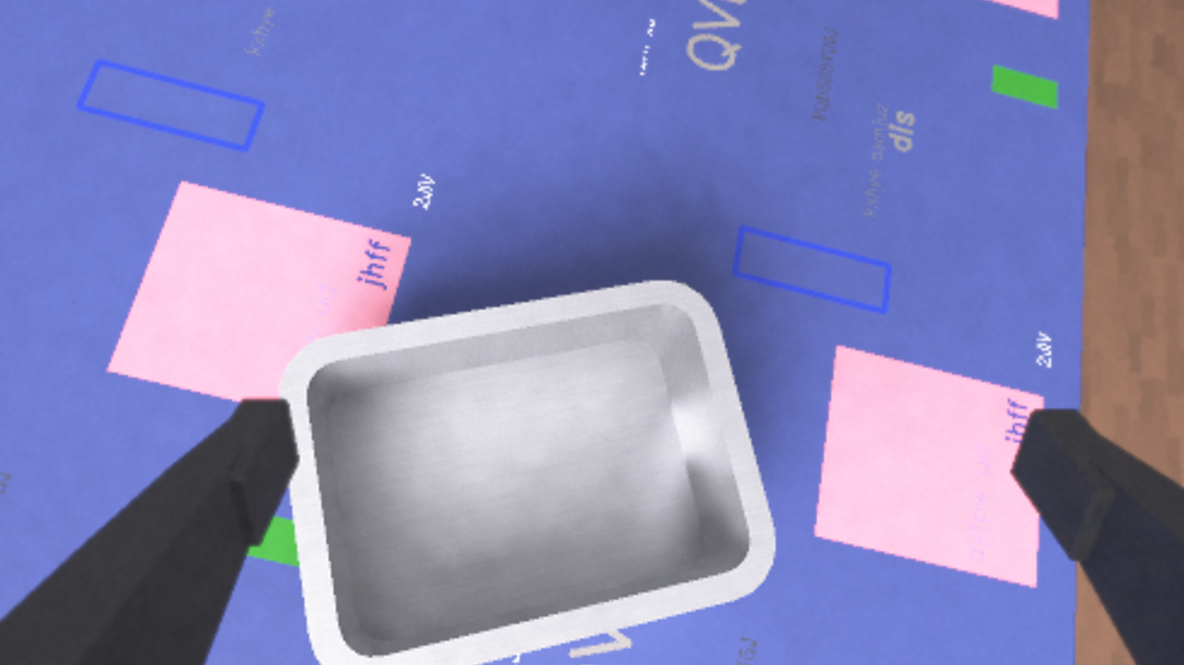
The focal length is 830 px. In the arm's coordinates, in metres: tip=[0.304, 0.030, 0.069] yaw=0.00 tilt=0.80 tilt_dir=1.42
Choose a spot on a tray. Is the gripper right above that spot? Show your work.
Tray: at (518, 480)
Going straight down, the gripper lands at: (535, 504)
Error right in the picture ≈ -0.005 m
Error up in the picture ≈ 0.007 m
Picture right, in the arm's axes = (cos(yaw), sin(yaw)) = (cos(0.00), sin(0.00)) = (1.000, 0.000)
Picture up, in the arm's axes = (-sin(yaw), cos(yaw)) = (0.000, 1.000)
Move = error right × picture right + error up × picture up = -0.005 × (1.000, 0.000) + 0.007 × (0.000, 1.000) = (-0.005, 0.007) m
New position = tip + move = (0.304, 0.030) + (-0.005, 0.007) = (0.299, 0.037) m
Length of the move = √((-0.005)² + 0.007²) = 0.009 m
Lined up (within 0.02 m)? 0.009 < 0.02, so yes
